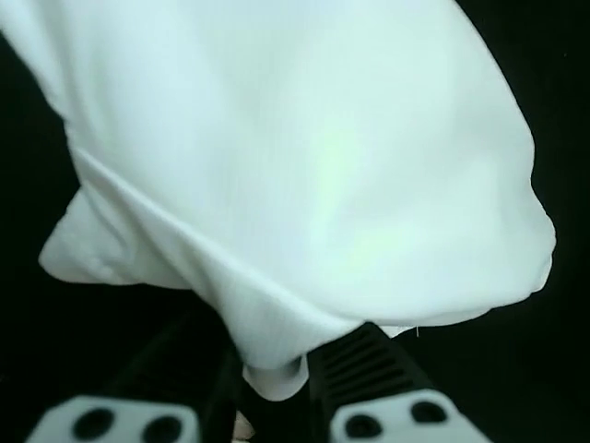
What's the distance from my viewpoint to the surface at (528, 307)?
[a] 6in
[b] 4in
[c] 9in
[c] 9in

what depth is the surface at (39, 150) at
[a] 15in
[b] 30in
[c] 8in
[c] 8in

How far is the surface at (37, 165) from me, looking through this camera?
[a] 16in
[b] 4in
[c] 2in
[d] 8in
[d] 8in

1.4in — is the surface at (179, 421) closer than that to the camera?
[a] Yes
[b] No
[b] No

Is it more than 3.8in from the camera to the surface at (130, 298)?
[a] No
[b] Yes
[b] Yes

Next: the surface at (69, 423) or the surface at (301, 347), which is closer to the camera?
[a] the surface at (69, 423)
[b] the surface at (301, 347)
[a] the surface at (69, 423)

